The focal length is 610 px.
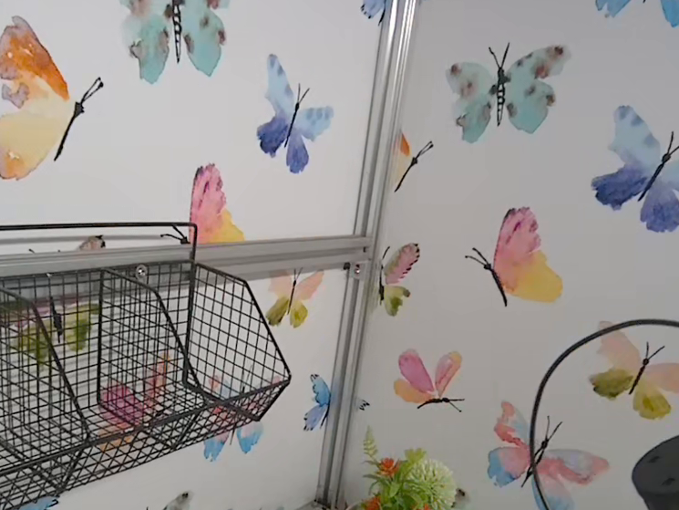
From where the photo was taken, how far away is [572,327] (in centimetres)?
80.3

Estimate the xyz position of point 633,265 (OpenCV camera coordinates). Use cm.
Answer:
(33.5, 2.0, 76.4)

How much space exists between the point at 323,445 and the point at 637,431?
1.489ft

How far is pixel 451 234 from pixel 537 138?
153 millimetres

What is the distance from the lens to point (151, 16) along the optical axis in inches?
22.69

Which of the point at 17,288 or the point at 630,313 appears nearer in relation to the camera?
the point at 17,288

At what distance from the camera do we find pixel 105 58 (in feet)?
1.779

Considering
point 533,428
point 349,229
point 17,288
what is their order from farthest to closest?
point 349,229 → point 533,428 → point 17,288

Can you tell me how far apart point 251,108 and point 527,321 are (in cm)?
43.4

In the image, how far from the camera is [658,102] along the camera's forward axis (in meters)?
0.751

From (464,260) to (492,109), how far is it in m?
0.183

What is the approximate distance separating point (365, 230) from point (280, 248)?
7.86 inches

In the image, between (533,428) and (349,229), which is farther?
(349,229)

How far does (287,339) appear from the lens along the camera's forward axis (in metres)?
0.857

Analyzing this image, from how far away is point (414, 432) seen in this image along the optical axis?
3.062 feet

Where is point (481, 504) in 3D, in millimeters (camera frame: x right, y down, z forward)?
(203, 344, 880)

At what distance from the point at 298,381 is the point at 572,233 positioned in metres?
0.408

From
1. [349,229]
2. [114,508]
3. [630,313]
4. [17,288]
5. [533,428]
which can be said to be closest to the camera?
[17,288]

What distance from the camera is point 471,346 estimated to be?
2.872ft

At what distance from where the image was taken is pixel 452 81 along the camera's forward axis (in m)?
0.878

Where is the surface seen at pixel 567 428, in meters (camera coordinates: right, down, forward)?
(0.289, 0.215, 0.809)

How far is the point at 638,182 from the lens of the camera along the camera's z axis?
2.495 ft

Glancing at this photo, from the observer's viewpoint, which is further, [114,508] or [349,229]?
[349,229]
